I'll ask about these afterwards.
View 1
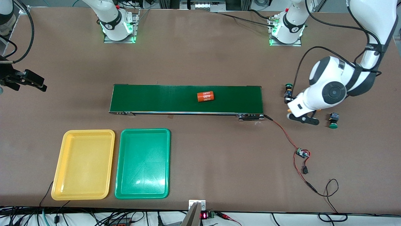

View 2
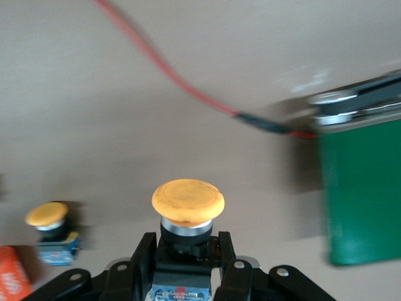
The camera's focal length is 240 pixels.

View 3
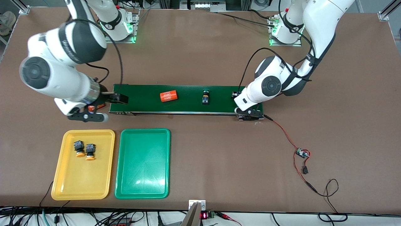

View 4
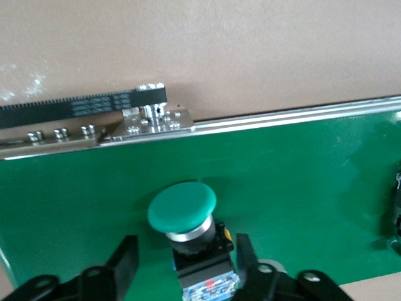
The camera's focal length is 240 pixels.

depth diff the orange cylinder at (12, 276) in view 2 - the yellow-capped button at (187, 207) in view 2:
8 inches.
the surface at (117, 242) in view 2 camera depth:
13 inches.
